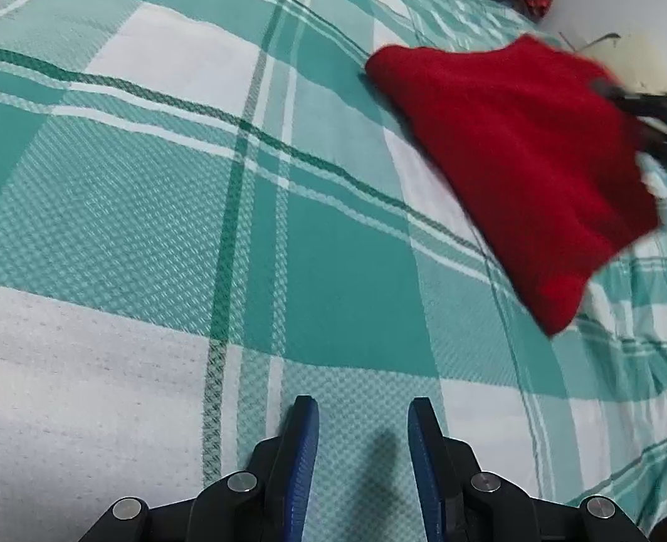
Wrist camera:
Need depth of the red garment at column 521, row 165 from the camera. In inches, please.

Around 8.7 inches.

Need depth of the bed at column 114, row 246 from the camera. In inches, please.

Around 3.9 inches.

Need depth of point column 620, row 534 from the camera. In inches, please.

Around 1.8 inches.

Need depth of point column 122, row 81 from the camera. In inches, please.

Around 4.9 inches.

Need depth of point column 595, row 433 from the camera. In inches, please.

Around 10.0 inches.

